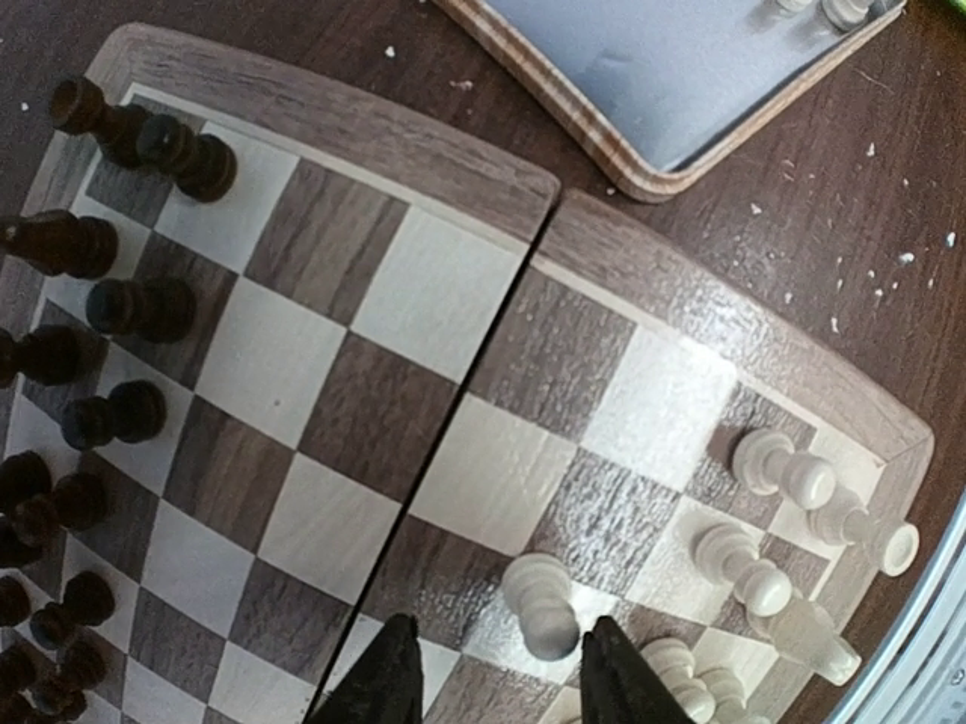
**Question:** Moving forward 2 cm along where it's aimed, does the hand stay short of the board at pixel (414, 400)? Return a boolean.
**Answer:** true

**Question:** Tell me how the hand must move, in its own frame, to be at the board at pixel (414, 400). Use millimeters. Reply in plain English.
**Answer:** In the end effector's own frame, reaching the board at pixel (414, 400) takes a move of 19 mm to the left, 37 mm up and 35 mm forward.

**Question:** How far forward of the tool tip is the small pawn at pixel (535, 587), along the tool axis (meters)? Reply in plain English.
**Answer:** Ignoring sideways offset, the small pawn at pixel (535, 587) is ahead of the fingertips along the gripper's axis by 0.015 m.

